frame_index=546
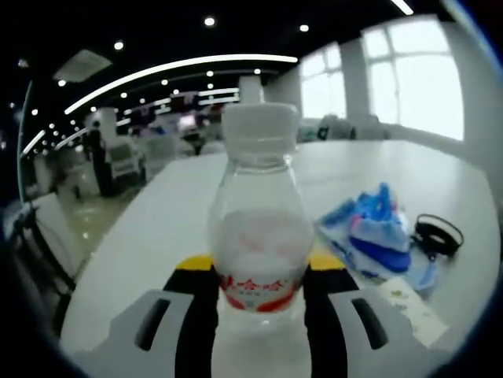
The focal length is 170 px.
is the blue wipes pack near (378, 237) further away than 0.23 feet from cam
Yes
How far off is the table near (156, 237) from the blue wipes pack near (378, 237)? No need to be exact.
Looks like 1 foot.
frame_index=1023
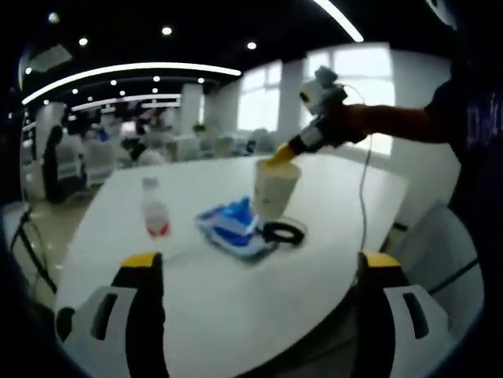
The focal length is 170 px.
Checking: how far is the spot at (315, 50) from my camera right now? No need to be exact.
It's about 7 feet away.
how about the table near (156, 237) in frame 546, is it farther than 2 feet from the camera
No
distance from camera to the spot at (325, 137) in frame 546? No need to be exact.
Looks like 8 feet.
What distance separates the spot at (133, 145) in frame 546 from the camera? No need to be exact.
6 feet, roughly.
